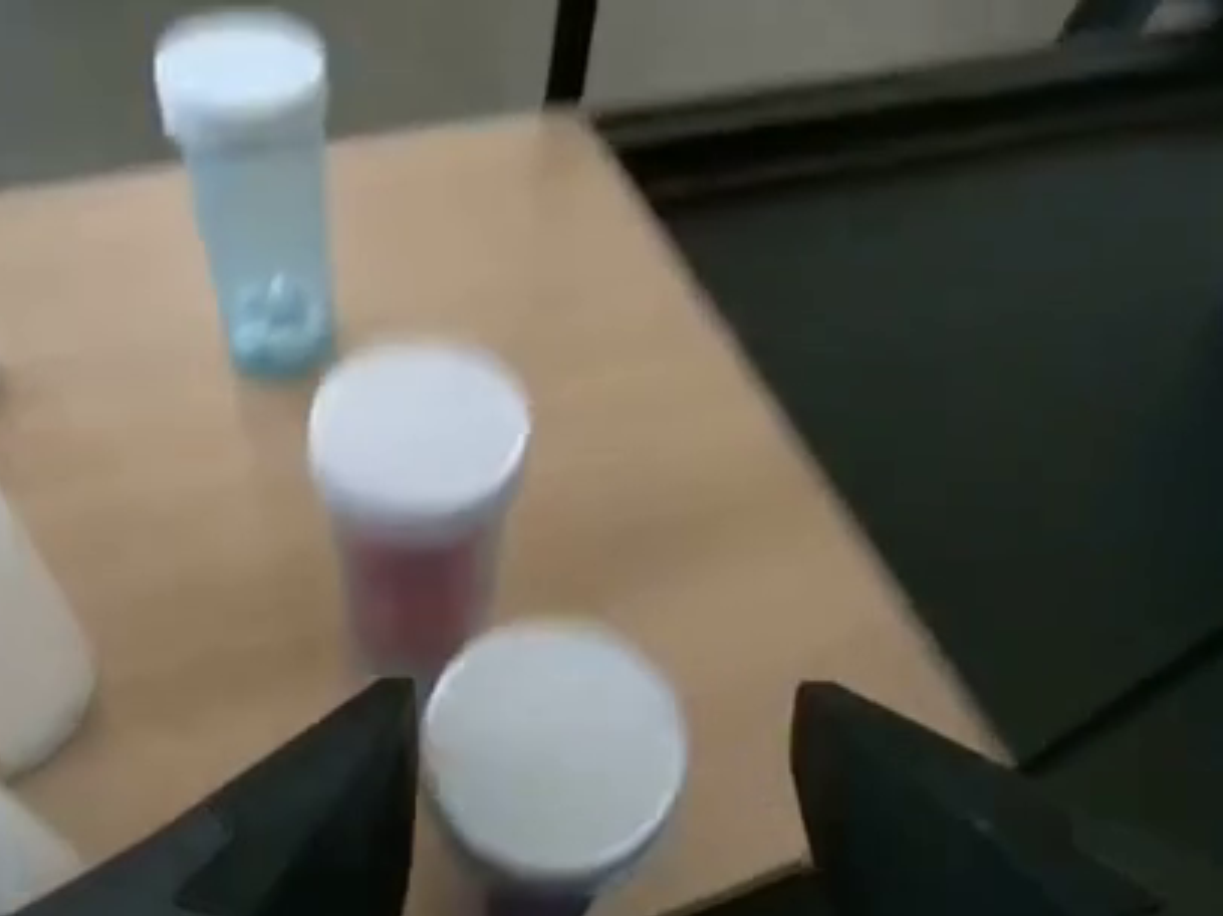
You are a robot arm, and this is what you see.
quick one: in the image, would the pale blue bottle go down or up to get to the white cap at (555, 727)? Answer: Down.
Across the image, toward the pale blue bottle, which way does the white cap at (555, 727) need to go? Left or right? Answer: Left.
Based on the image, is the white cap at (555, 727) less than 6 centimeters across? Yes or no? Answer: Yes.
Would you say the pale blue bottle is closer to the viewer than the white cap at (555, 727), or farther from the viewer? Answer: Farther.
